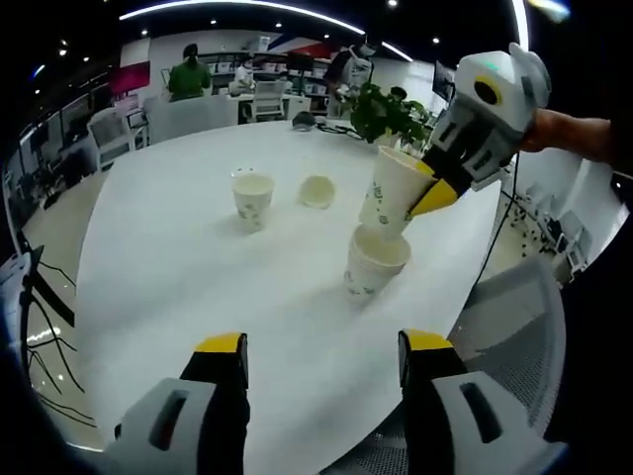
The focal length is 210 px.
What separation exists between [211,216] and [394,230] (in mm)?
353

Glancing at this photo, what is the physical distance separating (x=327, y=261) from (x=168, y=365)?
0.970ft

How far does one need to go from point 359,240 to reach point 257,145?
2.147 feet

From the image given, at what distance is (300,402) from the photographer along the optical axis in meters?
0.184

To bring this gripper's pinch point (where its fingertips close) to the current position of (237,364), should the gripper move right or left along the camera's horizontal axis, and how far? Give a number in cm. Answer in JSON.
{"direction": "left", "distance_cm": 3.5}

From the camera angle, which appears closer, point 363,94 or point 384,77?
point 363,94

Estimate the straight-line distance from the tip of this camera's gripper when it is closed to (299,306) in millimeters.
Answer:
165

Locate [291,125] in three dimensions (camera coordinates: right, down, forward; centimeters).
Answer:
(-17.8, -64.3, 105.4)

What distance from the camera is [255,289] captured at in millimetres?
287

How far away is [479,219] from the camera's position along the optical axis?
0.590 m

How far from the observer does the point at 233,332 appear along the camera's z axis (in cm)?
23.4

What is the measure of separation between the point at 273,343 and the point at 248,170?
1.579ft

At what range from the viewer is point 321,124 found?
1.095 meters

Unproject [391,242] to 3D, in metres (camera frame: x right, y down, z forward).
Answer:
(0.084, 0.005, 0.247)

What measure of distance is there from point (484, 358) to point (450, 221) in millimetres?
398

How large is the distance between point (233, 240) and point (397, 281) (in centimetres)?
29.4

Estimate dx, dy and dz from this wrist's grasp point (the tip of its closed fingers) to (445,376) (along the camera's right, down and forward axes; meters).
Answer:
(0.051, 0.004, -0.066)

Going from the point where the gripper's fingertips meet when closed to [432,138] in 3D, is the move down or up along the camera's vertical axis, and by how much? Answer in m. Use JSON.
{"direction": "up", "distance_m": 0.154}

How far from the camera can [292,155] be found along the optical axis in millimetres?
675

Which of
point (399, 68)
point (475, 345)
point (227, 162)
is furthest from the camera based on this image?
point (399, 68)

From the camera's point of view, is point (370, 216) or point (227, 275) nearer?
point (370, 216)

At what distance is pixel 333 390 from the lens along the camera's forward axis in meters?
0.200

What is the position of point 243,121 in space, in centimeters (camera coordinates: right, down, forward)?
(-109.1, -162.3, 241.8)

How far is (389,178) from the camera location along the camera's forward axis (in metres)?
0.191

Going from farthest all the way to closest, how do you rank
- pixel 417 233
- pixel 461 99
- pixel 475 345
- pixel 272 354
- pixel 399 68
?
pixel 399 68, pixel 417 233, pixel 475 345, pixel 272 354, pixel 461 99

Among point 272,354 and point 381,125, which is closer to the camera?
point 272,354

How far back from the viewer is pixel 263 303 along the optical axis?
0.899 ft
